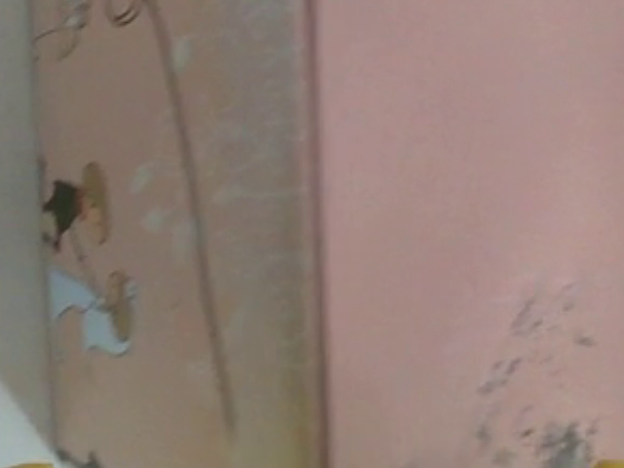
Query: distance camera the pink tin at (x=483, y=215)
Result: 10.8 centimeters or so.
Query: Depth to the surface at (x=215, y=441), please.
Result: Looks like 10.5 centimeters.
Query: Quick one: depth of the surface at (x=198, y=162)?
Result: I'd say 10.7 centimeters.
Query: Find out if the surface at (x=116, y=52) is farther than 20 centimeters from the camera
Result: No
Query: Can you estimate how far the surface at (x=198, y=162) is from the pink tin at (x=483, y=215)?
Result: Close to 3.7 centimeters.
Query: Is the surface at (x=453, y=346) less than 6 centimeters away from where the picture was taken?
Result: No
